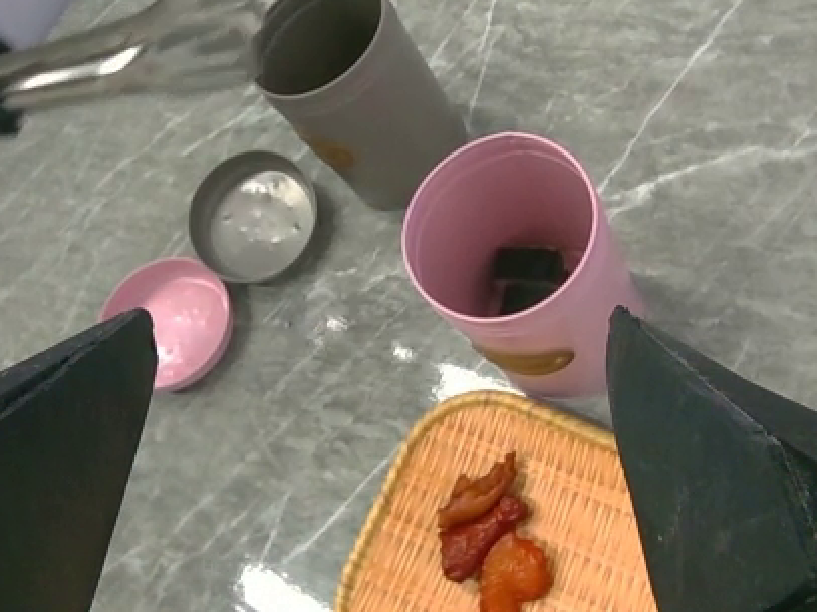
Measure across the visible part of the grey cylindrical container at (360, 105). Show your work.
Physical span: about 10.0 cm
Edges: (301, 138), (413, 40)
Span in pixels = sqrt((413 - 301)^2 + (138 - 40)^2) = 149 px
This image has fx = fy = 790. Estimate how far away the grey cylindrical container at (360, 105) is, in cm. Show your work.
Distance from the camera = focal length * physical span / span in pixels = 790 * 10.0 / 149 = 53.0 cm
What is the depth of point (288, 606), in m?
0.518
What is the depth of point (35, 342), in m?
0.721
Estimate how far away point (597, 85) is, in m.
0.601
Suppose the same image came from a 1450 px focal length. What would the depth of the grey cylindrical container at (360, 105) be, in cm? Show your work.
Distance from the camera = focal length * physical span / span in pixels = 1450 * 10.0 / 149 = 97.3 cm
